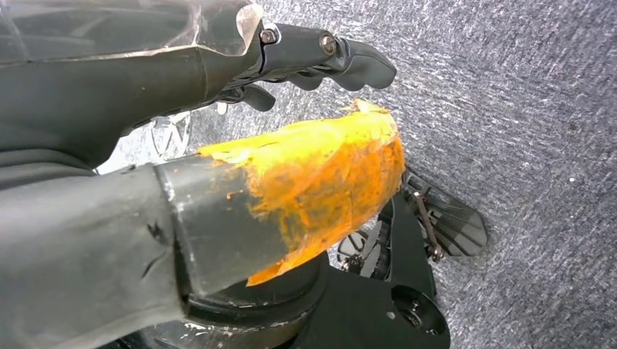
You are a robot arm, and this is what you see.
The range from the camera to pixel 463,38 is 56.7 cm.
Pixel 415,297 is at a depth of 27.2 cm.
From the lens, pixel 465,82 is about 57.1 cm away.
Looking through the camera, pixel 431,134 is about 61.4 cm away.
